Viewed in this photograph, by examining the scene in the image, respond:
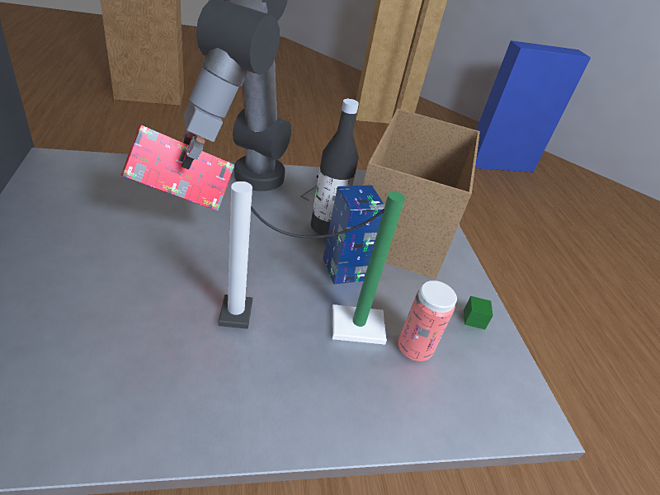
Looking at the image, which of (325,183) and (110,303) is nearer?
(110,303)

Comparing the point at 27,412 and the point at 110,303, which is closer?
the point at 27,412

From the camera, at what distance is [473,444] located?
0.723 m

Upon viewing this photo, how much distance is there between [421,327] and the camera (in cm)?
77.3

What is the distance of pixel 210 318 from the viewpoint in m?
0.828

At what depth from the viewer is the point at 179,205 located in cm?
106.2

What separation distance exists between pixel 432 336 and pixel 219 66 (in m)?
0.572

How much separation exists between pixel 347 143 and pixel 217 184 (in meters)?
0.267

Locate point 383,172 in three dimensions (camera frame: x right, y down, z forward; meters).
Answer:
(0.101, -0.142, 0.896)

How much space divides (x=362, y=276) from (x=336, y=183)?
0.655 ft

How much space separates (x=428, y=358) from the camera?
2.711ft

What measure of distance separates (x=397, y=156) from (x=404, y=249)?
1.023 ft

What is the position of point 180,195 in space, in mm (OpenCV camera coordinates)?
(-277, -95, 870)

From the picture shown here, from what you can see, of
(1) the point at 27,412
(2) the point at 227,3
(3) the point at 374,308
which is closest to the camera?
(1) the point at 27,412

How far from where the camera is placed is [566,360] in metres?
2.155

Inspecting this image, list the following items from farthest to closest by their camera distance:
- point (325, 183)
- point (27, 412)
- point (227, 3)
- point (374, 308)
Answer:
point (325, 183) → point (374, 308) → point (227, 3) → point (27, 412)

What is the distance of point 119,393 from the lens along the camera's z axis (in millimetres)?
694

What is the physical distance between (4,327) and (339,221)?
1.906 ft

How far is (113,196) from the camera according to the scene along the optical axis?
1.047 m

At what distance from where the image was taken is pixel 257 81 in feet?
3.177

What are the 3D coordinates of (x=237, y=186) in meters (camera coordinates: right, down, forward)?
(-0.133, -0.087, 0.672)

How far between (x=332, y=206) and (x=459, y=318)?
1.148 ft
